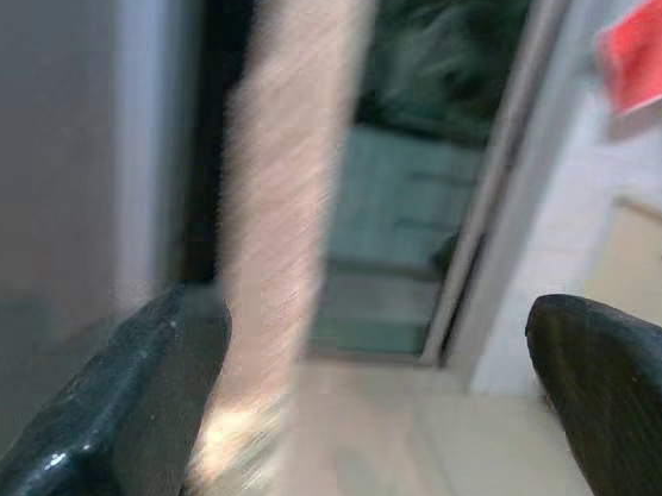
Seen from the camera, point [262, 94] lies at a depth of 11 cm.
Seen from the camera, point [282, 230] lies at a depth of 13 cm.
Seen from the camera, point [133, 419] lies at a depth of 6 cm.
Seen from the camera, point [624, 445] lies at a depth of 7 cm.
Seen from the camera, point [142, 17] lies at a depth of 10 cm.
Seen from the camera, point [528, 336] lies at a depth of 10 cm.
